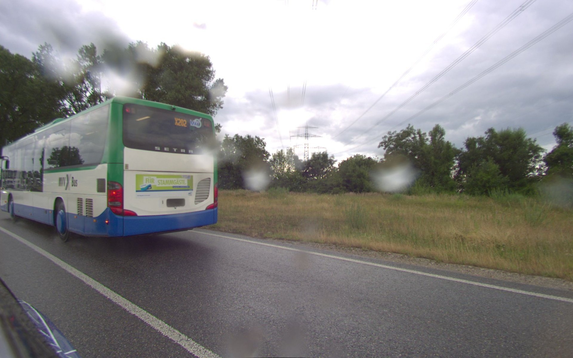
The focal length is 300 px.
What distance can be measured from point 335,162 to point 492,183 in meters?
28.6

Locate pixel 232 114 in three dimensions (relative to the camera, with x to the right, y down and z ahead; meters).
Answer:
(-1.04, -1.30, 6.25)

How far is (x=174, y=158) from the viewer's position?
5044mm

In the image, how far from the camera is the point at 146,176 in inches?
186

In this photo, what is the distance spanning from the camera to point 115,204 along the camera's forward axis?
5309mm

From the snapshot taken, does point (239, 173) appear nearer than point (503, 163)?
Yes

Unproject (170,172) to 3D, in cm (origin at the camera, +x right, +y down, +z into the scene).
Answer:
(-188, -9, 501)

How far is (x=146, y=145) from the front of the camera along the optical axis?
4.73m

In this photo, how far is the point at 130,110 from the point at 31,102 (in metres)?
76.1

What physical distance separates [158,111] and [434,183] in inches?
1636

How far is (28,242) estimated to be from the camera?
757 cm

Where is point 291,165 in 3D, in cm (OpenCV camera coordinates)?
(151, -212, 5037)

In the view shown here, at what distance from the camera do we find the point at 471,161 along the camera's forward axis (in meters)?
38.8

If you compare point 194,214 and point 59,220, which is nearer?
point 194,214

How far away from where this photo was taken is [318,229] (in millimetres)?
10897

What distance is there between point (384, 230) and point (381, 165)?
36.7 m

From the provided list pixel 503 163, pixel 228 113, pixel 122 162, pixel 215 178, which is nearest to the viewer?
pixel 122 162

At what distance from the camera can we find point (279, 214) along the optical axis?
17.2 metres

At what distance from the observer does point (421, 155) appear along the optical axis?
4096 centimetres

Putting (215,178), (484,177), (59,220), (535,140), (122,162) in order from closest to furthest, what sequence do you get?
(122,162) → (215,178) → (59,220) → (484,177) → (535,140)

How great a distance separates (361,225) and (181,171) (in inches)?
323

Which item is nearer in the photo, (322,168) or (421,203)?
(421,203)

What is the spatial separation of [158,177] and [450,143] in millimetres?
42344
